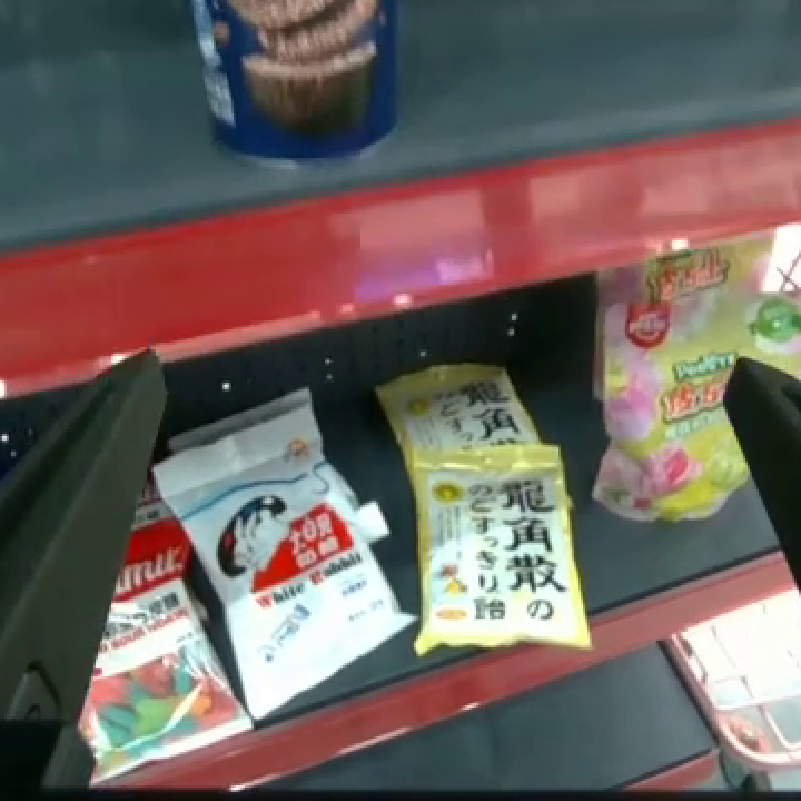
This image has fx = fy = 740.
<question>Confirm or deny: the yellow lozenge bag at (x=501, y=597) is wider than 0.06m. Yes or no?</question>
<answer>Yes.</answer>
